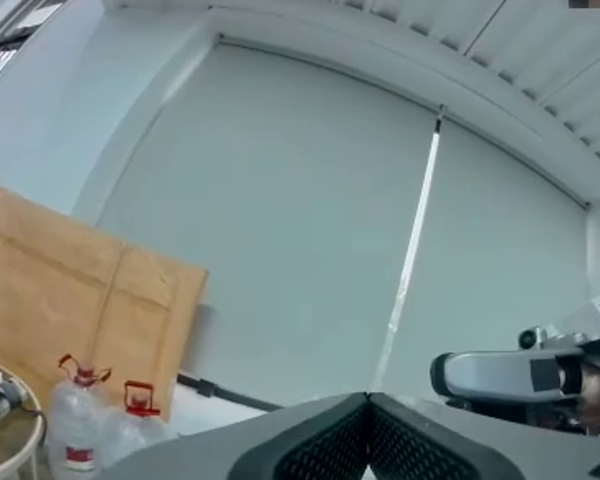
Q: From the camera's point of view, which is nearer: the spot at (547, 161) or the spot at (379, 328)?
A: The spot at (379, 328) sits closer.
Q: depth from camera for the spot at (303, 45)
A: About 1.70m.
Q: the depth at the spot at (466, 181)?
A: Around 1.50m.
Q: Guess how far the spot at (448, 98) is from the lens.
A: Estimated at 1.57m.
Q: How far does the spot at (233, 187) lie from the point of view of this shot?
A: Estimated at 1.47m.
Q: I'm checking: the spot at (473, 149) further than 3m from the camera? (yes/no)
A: no
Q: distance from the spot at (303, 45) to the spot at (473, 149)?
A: Roughly 1.51m.
